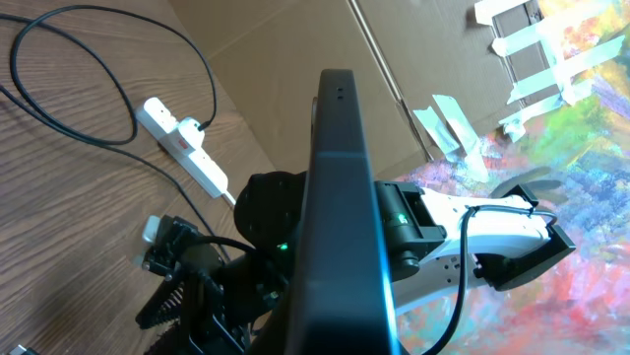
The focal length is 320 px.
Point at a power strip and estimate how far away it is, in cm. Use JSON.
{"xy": [178, 136], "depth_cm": 52.4}
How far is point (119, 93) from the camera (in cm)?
50.6
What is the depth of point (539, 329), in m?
1.217
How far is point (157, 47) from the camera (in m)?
0.697
